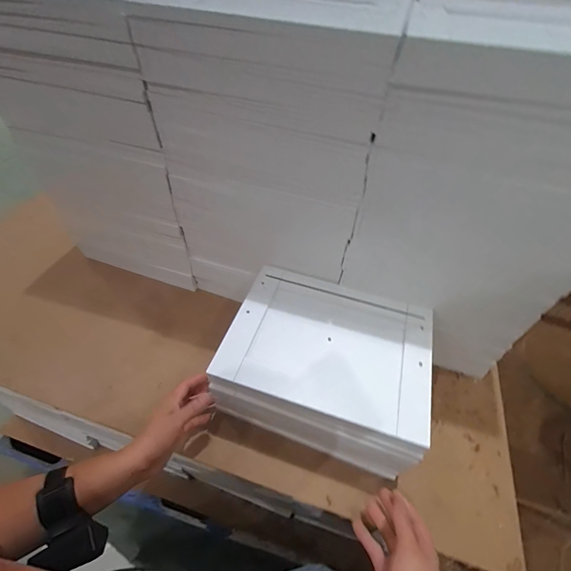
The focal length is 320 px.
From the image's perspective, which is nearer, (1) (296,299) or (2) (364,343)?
(2) (364,343)

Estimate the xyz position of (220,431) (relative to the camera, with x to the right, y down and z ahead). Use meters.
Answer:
(-0.103, 0.230, 0.510)

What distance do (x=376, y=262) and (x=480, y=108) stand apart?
0.755ft

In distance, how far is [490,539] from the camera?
435 millimetres

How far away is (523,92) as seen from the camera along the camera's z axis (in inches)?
11.14

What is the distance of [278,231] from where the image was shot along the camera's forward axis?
533mm

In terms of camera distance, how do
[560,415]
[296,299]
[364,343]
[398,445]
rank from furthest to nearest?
[560,415], [296,299], [364,343], [398,445]

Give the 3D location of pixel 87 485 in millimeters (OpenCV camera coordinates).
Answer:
(-225, 227, 369)

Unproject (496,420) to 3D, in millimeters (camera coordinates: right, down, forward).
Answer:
(349, 222, 534)

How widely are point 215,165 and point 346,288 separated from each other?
0.914 ft

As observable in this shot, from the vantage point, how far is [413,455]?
1.295ft

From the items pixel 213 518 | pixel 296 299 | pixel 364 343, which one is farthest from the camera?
pixel 213 518

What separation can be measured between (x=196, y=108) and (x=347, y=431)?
45.8 centimetres

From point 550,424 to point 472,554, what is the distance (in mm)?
973

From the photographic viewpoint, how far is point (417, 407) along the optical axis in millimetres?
409

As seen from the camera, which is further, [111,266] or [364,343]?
[111,266]

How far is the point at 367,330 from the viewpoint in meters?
0.489

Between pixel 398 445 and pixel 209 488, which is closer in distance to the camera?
pixel 398 445

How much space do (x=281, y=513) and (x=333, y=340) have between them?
64.1 cm

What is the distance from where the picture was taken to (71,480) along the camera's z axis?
1.218ft

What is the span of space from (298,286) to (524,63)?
1.226 ft

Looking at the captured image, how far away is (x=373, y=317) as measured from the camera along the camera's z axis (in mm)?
507

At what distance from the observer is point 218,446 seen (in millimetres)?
492
